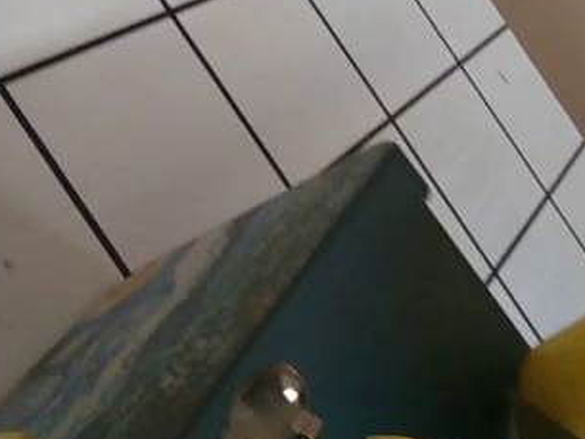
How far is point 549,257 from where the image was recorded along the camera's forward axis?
1.561 feet

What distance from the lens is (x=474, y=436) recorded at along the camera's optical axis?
0.538 ft

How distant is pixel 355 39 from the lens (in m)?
0.426

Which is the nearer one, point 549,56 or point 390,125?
point 390,125

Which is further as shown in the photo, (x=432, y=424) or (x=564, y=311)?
(x=564, y=311)

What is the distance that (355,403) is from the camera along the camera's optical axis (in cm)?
14.1

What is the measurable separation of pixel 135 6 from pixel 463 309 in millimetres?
212

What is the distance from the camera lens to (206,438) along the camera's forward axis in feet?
0.375

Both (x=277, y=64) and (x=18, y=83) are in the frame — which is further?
(x=277, y=64)

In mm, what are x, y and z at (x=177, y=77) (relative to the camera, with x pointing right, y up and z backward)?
(-50, 61, -323)

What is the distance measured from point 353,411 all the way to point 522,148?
1.299ft

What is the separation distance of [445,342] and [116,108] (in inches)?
6.95

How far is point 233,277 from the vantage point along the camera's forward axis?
16.1 centimetres

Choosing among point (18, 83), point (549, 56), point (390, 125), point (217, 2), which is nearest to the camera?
point (18, 83)

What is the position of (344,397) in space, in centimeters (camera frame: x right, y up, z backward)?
(0.9, -3.2, -14.0)

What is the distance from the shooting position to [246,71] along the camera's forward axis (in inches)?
13.96

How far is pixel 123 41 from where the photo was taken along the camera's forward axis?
1.017 feet

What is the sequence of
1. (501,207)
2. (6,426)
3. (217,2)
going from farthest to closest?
(501,207), (217,2), (6,426)

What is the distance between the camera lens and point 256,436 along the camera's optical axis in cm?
11.9

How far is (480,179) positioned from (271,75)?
15.5 centimetres

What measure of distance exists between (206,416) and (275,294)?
2.9cm

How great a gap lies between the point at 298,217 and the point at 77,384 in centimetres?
6.4

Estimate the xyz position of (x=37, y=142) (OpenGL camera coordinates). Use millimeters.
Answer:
(-92, 28, -264)
